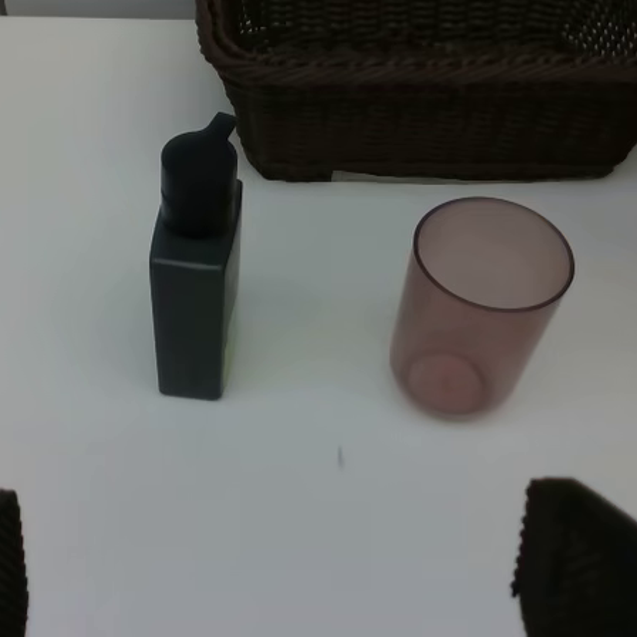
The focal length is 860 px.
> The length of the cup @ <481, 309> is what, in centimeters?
Approximately 11.0 centimeters
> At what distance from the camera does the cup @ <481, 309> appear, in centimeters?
Approximately 35.9 centimeters
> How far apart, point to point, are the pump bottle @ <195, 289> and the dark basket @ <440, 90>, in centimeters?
Approximately 19.9 centimeters
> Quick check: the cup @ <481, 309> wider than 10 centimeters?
No
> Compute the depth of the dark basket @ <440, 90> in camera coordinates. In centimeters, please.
Approximately 47.7 centimeters
